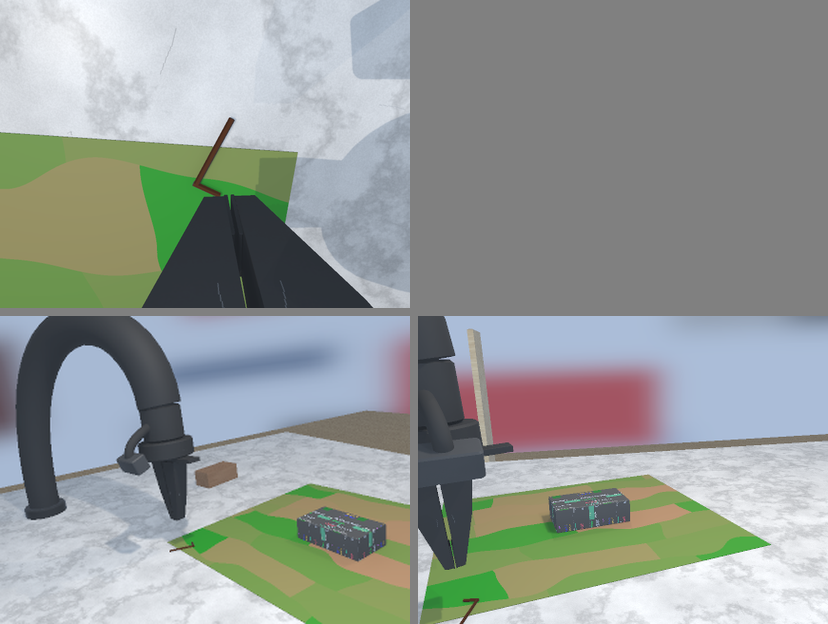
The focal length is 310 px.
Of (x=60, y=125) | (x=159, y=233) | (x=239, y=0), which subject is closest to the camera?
(x=239, y=0)

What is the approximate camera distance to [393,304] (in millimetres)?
192

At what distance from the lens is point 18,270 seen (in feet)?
0.613

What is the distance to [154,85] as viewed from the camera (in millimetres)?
147

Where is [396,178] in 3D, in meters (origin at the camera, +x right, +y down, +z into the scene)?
(0.101, 0.013, 0.162)

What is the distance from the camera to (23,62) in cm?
14.5

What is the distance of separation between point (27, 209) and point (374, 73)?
0.193 meters

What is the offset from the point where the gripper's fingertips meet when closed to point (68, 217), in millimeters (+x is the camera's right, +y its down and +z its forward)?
(-85, 14, 61)

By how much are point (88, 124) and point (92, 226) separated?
0.060 m

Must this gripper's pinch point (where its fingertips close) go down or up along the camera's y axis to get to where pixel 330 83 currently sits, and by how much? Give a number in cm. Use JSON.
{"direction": "up", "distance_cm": 5.5}

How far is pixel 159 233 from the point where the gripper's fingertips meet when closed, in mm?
76

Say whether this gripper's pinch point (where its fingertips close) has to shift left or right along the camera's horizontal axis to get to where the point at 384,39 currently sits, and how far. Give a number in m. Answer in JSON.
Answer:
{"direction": "right", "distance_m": 0.072}

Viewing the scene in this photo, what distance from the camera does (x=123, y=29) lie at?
5.46 inches

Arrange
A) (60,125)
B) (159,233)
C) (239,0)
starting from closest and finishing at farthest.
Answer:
(239,0) → (60,125) → (159,233)

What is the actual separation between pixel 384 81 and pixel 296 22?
0.166ft

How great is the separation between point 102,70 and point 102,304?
0.144m

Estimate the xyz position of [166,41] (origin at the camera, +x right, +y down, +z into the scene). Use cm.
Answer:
(-1.7, -5.1, 14.0)

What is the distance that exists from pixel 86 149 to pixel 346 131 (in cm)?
13.2

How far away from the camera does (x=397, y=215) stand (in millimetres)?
169

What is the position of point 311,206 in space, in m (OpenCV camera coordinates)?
(0.058, 0.029, 0.169)

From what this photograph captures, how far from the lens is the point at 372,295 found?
0.190 meters

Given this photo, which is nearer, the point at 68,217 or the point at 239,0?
the point at 239,0

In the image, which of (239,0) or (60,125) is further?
(60,125)

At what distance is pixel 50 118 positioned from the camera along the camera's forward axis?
15.4 centimetres

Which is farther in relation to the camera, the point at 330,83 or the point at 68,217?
the point at 68,217

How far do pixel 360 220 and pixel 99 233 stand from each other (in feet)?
0.482

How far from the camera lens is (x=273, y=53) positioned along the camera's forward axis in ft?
0.463
